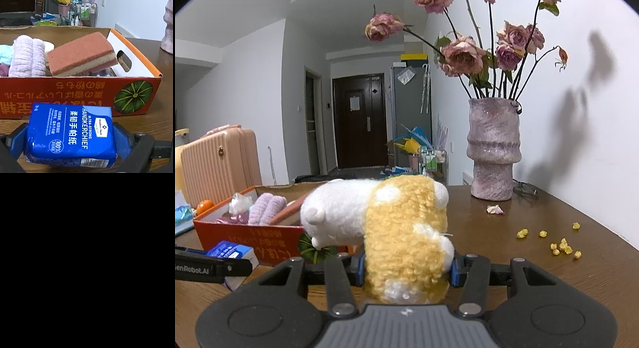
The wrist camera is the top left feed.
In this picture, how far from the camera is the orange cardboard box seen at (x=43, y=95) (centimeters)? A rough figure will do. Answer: I'd say 21 centimeters.
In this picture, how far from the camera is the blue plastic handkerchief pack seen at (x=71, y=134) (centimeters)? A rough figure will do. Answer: It's 13 centimeters away.
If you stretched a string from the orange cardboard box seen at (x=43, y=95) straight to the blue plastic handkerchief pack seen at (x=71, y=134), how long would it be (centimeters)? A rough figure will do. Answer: Looks like 9 centimeters.
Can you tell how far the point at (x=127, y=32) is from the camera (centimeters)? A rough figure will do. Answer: Estimated at 130 centimeters.
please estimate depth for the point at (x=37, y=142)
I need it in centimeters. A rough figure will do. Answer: Roughly 12 centimeters.
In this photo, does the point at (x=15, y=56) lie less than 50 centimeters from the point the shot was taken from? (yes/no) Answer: yes
